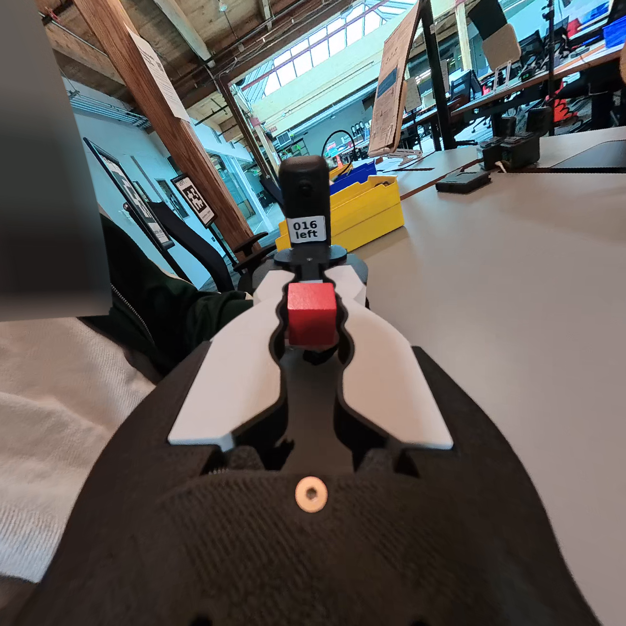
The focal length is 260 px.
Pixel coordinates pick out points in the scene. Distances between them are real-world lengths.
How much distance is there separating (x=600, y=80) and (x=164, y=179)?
5.528 metres

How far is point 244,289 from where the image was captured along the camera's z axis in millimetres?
1406

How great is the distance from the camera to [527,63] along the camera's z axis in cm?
212.3

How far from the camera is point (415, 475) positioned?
0.059 metres

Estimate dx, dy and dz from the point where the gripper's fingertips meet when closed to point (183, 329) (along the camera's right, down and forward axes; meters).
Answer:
(-0.191, 0.032, 0.241)

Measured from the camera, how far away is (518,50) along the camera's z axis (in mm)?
1852

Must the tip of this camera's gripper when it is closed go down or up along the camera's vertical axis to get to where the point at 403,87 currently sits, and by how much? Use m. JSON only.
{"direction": "up", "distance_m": 0.844}

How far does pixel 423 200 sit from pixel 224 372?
2.423ft

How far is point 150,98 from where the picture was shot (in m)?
1.512

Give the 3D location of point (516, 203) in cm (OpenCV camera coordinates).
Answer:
(33.4, -17.9, 43.0)

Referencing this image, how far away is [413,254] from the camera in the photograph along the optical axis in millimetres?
450

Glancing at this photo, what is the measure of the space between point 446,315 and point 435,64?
63.54 inches

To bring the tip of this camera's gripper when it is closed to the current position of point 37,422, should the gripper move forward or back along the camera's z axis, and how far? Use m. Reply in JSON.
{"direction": "forward", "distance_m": 0.056}

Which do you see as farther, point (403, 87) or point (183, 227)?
point (183, 227)

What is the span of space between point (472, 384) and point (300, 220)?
0.698 feet

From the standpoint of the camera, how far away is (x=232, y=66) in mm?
4667

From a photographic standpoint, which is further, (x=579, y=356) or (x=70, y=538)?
(x=579, y=356)

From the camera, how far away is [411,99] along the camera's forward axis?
3.174 m

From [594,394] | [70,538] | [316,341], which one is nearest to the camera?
[70,538]

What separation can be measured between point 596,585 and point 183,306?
17.31 inches

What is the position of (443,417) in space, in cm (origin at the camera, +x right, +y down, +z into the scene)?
(3.5, 2.8, 7.0)

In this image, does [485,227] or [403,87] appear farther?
[403,87]

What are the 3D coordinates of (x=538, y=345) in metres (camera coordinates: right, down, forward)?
(0.184, 0.027, 0.215)

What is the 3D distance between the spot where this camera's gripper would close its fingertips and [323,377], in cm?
17.5

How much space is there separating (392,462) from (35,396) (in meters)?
0.284

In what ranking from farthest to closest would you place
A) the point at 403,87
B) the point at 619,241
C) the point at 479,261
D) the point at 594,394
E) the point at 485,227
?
the point at 403,87, the point at 485,227, the point at 479,261, the point at 619,241, the point at 594,394

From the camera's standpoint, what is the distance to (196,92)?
15.771ft
